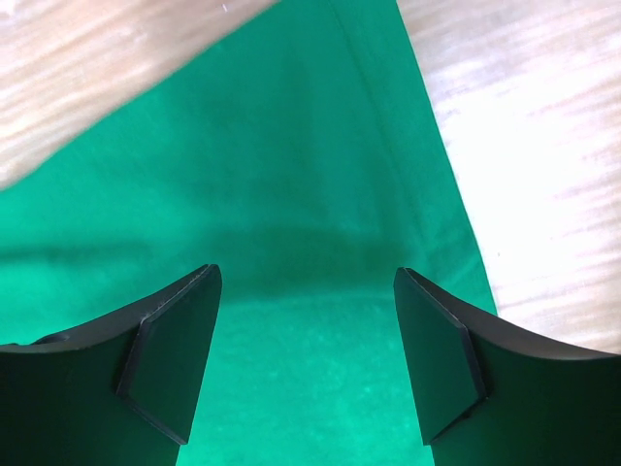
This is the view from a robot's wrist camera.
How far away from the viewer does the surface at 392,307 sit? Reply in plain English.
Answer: The surface at 392,307 sits about 17.9 centimeters away.
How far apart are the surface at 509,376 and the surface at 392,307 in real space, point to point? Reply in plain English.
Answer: Around 11.5 centimeters, point to point.
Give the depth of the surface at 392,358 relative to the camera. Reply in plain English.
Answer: 18.9 centimeters from the camera.
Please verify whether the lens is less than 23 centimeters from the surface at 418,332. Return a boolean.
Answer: True
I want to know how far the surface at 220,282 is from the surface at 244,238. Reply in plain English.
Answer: The distance is about 2.7 centimeters.
